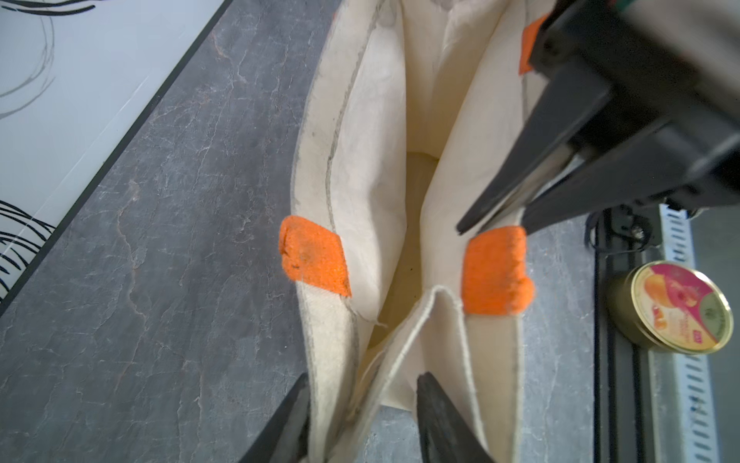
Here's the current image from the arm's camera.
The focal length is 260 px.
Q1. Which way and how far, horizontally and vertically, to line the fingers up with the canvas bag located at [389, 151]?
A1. Correction is 0.019 meters to the right and 0.046 meters up.

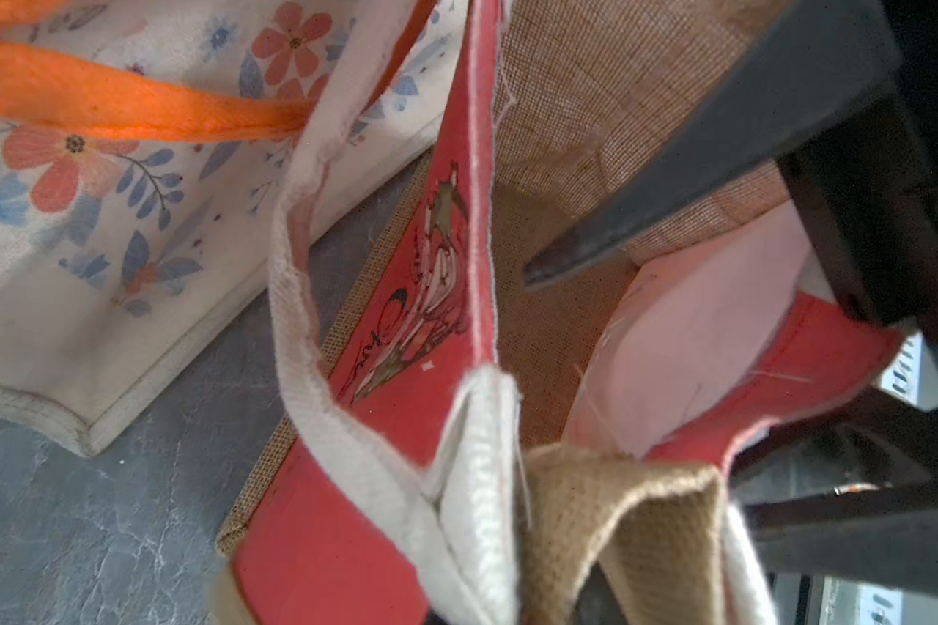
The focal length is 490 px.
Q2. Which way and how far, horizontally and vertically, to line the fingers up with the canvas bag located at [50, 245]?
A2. Correction is 0.166 meters to the left and 0.021 meters up.

